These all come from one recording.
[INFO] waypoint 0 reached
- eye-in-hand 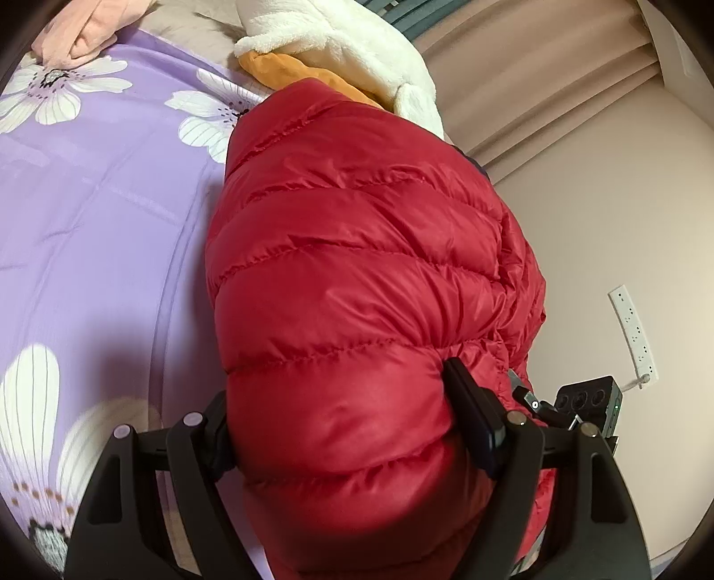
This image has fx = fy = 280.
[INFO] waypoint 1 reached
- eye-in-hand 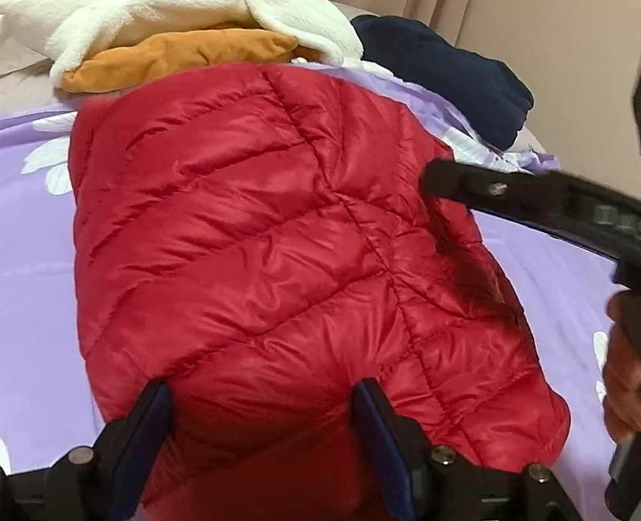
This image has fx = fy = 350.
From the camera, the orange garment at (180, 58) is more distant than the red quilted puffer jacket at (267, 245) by 0.249 metres.
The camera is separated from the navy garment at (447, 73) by 0.515 metres.
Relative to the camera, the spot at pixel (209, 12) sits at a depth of 0.377 metres.
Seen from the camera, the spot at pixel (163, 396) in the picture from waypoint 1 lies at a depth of 0.091 metres.
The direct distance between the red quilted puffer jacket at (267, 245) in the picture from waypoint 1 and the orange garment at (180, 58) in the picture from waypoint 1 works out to 0.389 metres.
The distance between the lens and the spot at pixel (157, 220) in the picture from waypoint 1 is 0.120 metres.
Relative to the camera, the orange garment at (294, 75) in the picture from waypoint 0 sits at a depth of 0.287 metres.
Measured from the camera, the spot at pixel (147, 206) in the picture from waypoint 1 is 0.124 metres away.
